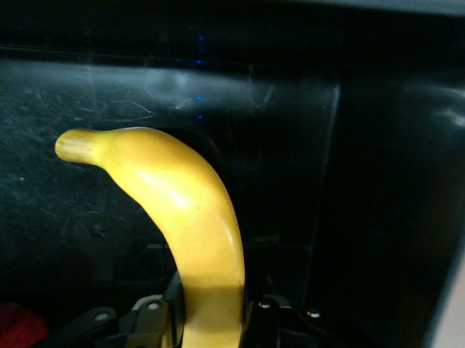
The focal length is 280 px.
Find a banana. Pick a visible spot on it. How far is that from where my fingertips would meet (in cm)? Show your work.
Where the fingertips would meet: pixel (217, 283), depth ≈ 16.4 cm
Banana: pixel (182, 192), depth ≈ 12.4 cm
Ahead = object depth - fingertip depth = 12.4 - 16.4 = -4.0 cm
Right of the fingertips ≈ -1.3 cm
Down from the fingertips ≈ -5.6 cm
Straight-line distance = √(ahead² + right² + down²) = √((-4.0)² + (-1.3)² + (-5.6)²) = 7.0 cm
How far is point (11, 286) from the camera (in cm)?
18.9
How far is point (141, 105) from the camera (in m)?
0.160
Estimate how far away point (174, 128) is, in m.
0.166
